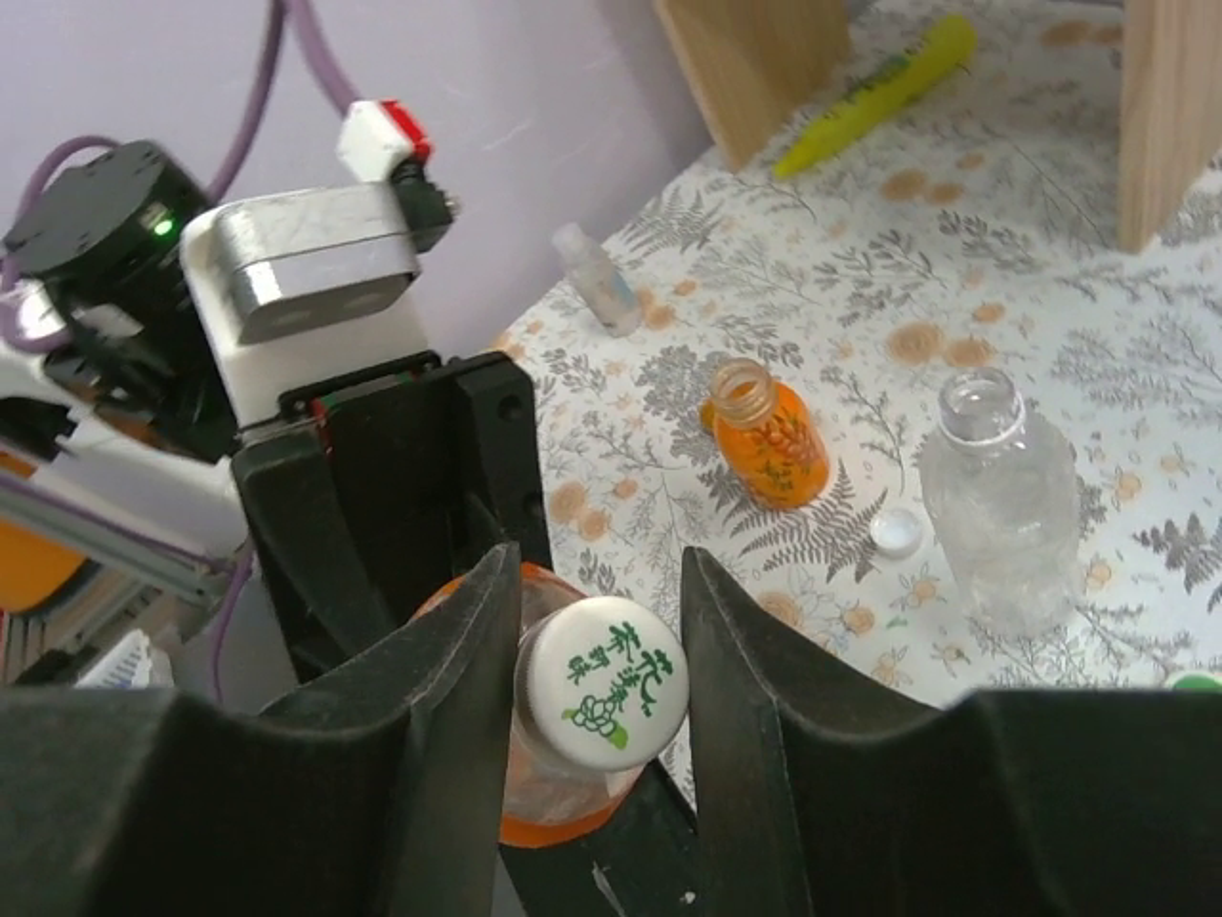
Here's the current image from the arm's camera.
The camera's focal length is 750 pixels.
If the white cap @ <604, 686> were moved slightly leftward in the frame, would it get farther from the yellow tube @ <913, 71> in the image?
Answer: Yes.
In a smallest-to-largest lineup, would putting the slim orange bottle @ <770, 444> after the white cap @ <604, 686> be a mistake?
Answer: No.
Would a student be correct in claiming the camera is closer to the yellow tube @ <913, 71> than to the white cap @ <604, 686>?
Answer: No.
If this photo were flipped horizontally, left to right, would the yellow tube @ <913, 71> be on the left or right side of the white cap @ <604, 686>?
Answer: Left.
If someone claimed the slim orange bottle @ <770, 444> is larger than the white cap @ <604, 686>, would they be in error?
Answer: No.
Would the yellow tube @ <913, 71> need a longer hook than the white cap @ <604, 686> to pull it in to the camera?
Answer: Yes.
